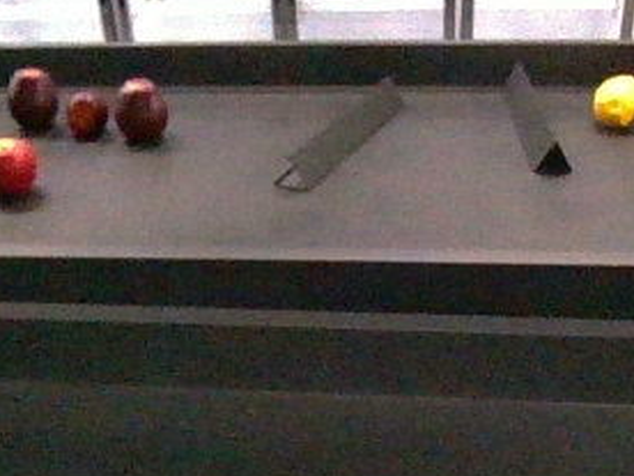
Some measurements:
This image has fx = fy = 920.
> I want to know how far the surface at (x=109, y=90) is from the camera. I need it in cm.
152.7 cm
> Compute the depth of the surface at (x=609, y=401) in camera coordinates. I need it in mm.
769 mm
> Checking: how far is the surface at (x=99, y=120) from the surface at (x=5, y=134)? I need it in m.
0.145 m
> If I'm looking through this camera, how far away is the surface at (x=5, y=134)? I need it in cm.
139.0 cm
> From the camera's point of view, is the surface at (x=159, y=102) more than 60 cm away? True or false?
True
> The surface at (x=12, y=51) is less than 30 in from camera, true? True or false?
False
